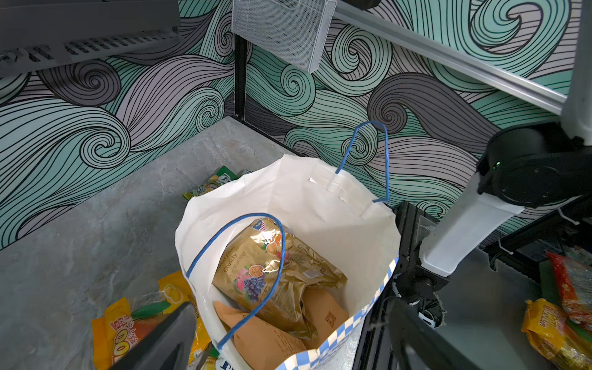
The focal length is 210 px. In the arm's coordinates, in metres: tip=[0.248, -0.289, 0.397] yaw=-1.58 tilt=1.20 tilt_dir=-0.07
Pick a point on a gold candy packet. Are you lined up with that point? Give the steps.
Gold candy packet: at (245, 275)
Where the gripper would land if it went straight down: (253, 369)
Offset right in the image: about -0.034 m
Offset up in the image: about 0.132 m
Image right, in the arm's axes = (cos(yaw), sin(yaw)) = (cos(-1.58), sin(-1.58)) = (-0.009, -1.000)
Image up, in the arm's axes = (-sin(yaw), cos(yaw)) = (1.000, -0.009)
Move = offset right * image right + offset up * image up = -0.034 * (-0.009, -1.000) + 0.132 * (1.000, -0.009) = (0.132, 0.033) m
Target = tip + move = (0.248, -0.289) + (0.132, 0.033) = (0.380, -0.256) m
Distance to move = sqrt(0.132^2 + 0.033^2) = 0.136 m
Lined up (within 0.02 m)? 0.136 >= 0.02, so no
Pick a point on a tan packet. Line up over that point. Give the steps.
Tan packet: at (264, 344)
Where the gripper would land if it went straight down: (253, 369)
Offset right in the image: about 0.009 m
Offset up in the image: about 0.023 m
Image right, in the arm's axes = (cos(yaw), sin(yaw)) = (cos(-1.58), sin(-1.58)) = (-0.009, -1.000)
Image up, in the arm's axes = (-sin(yaw), cos(yaw)) = (1.000, -0.009)
Move = offset right * image right + offset up * image up = 0.009 * (-0.009, -1.000) + 0.023 * (1.000, -0.009) = (0.023, -0.009) m
Target = tip + move = (0.248, -0.289) + (0.023, -0.009) = (0.271, -0.298) m
Distance to move = sqrt(0.023^2 + (-0.009)^2) = 0.025 m
Lined up before moving (within 0.02 m)? 0.025 >= 0.02, so no
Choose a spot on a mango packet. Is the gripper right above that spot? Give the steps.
Mango packet: at (175, 288)
Where the gripper would land if it went straight down: (253, 369)
Offset right in the image: about -0.152 m
Offset up in the image: about 0.101 m
Image right, in the arm's axes = (cos(yaw), sin(yaw)) = (cos(-1.58), sin(-1.58)) = (-0.009, -1.000)
Image up, in the arm's axes = (-sin(yaw), cos(yaw)) = (1.000, -0.009)
Move = offset right * image right + offset up * image up = -0.152 * (-0.009, -1.000) + 0.101 * (1.000, -0.009) = (0.102, 0.151) m
Target = tip + move = (0.248, -0.289) + (0.102, 0.151) = (0.350, -0.138) m
Distance to move = sqrt(0.102^2 + 0.151^2) = 0.182 m
Lined up (within 0.02 m)? 0.182 >= 0.02, so no
